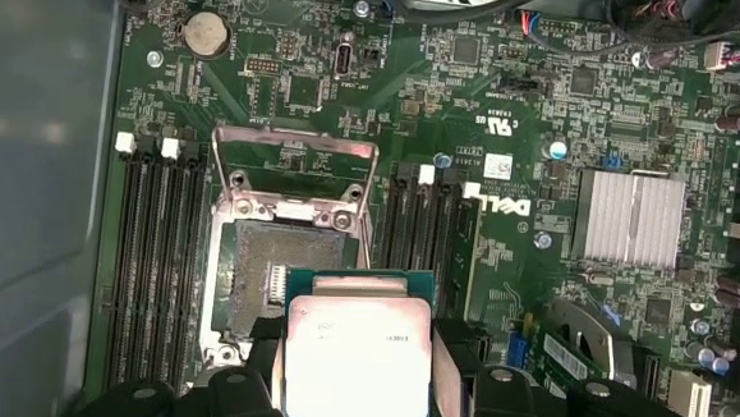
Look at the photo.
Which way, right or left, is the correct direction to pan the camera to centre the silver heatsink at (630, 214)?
right
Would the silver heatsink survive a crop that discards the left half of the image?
yes
